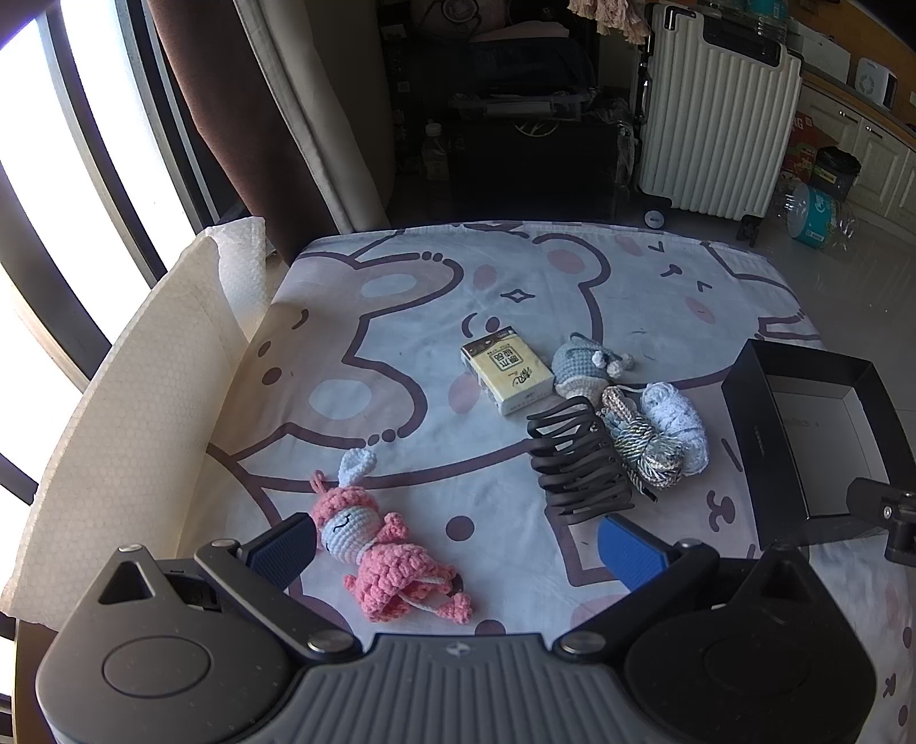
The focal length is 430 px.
The estimated width of the yellow tissue pack at pixel <508, 369> is 6cm.
Of the grey crochet toy at pixel <584, 367> and the pink crochet doll at pixel <384, 550>, nearest the camera position is the pink crochet doll.
The distance from the camera to the yellow tissue pack at pixel <508, 369> is 36cm.
